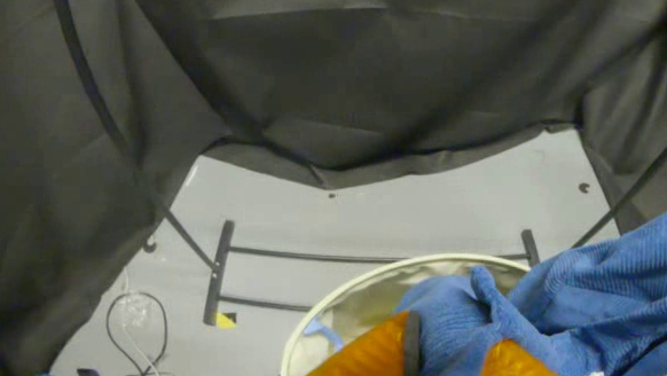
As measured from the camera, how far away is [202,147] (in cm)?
121.0

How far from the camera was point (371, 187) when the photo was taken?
3.920ft

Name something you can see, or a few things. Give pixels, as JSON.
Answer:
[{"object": "hamper", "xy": [337, 305]}]

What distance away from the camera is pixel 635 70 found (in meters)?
0.838

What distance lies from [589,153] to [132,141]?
5.164ft

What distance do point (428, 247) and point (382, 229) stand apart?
0.151m

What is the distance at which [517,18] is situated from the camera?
0.744m

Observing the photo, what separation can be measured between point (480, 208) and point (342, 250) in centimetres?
45.4

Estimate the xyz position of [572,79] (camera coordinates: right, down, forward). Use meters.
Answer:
(0.713, -0.358, 0.881)

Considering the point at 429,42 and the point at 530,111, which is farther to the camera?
the point at 530,111

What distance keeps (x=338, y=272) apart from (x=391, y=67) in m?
0.666

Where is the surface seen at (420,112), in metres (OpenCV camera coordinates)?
(0.258, -0.256, 1.054)

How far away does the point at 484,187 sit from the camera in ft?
3.663

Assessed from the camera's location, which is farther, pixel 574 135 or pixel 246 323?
pixel 574 135

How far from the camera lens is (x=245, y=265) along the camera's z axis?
108.1 centimetres

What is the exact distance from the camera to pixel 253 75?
97.8 cm

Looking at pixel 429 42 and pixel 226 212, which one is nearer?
pixel 429 42

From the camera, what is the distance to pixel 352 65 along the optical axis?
0.923 meters
